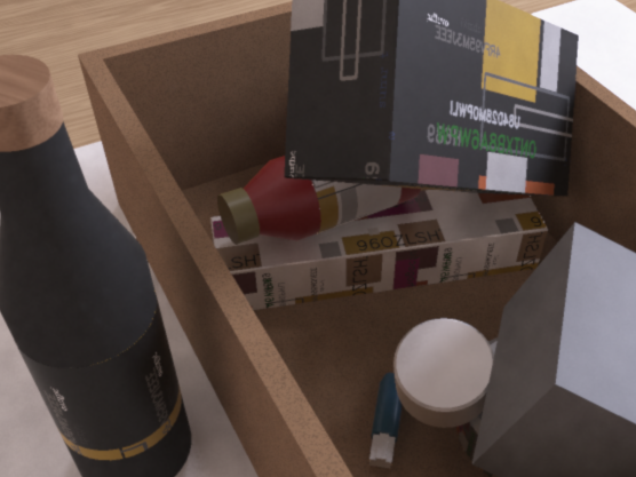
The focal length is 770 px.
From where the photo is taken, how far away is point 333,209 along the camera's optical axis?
44.5 centimetres

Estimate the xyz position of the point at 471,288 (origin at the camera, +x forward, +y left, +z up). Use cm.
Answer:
(49.0, -9.9, -3.2)

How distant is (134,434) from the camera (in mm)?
362

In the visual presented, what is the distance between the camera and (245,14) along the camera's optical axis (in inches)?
19.75

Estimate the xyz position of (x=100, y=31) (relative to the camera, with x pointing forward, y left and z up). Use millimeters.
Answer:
(1869, 511, 487)

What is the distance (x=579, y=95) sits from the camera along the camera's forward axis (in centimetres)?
45.0

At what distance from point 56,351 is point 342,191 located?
190 millimetres

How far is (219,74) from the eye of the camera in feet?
1.67

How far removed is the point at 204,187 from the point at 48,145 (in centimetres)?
29.8

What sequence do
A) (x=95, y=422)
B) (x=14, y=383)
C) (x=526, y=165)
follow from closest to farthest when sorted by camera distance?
1. (x=95, y=422)
2. (x=526, y=165)
3. (x=14, y=383)

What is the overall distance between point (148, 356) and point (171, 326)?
0.14 metres

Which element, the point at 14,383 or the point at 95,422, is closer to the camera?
the point at 95,422

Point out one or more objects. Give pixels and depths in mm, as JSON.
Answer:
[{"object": "block", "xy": [590, 378], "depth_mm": 292}, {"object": "box", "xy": [426, 86], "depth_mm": 347}, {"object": "bottle", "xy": [74, 286], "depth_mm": 295}, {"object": "plug", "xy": [386, 422], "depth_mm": 410}]

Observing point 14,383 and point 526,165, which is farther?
point 14,383

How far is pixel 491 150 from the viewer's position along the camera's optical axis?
38.9cm

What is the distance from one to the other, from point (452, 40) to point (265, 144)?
0.766 feet

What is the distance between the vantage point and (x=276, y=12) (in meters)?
0.50

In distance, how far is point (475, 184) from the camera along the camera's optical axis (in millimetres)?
380
